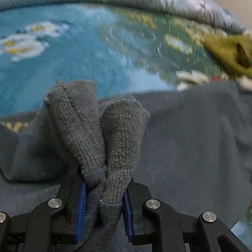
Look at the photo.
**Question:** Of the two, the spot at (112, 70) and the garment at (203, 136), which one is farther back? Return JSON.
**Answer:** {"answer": "spot at (112, 70)"}

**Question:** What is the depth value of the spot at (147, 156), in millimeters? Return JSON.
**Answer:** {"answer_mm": 189}

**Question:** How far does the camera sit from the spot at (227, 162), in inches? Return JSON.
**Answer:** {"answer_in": 7.9}

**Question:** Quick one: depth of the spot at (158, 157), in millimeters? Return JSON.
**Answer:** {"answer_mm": 192}

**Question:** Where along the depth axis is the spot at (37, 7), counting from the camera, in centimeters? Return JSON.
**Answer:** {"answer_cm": 39.4}

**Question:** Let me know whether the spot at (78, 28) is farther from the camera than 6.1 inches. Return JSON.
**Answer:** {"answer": true}

